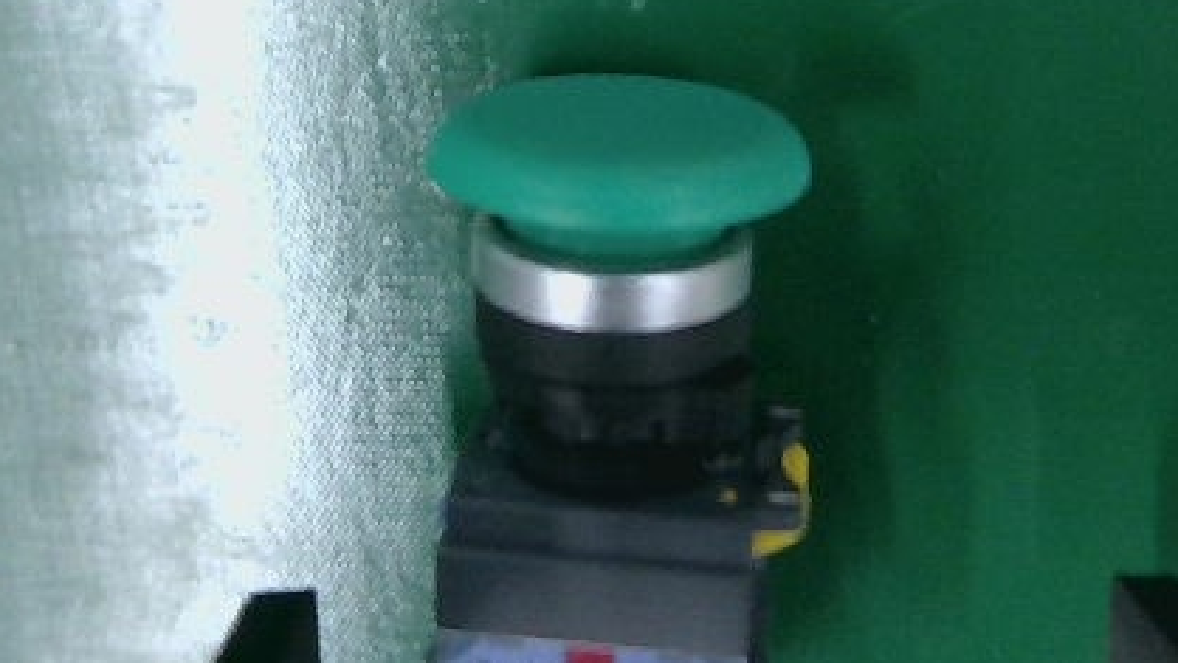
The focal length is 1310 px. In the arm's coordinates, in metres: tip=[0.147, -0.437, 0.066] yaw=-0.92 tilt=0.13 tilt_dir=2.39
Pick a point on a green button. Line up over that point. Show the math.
Green button: at (598, 167)
Spot straight below the gripper: (705, 613)
Error right in the image ~ -0.009 m
Error up in the image ~ 0.059 m
Image right, in the arm's axes = (cos(yaw), sin(yaw)) = (cos(-0.92), sin(-0.92)) = (0.606, -0.796)
Image up, in the arm's axes = (-sin(yaw), cos(yaw)) = (0.796, 0.606)
Move = error right * image right + error up * image up = -0.009 * (0.606, -0.796) + 0.059 * (0.796, 0.606) = (0.042, 0.043) m
New position = tip + move = (0.147, -0.437) + (0.042, 0.043) = (0.189, -0.394) m
Length of the move = sqrt(0.042**2 + 0.043**2) = 0.060 m
Lined up before moving (within 0.02 m)? 0.060 >= 0.02, so no
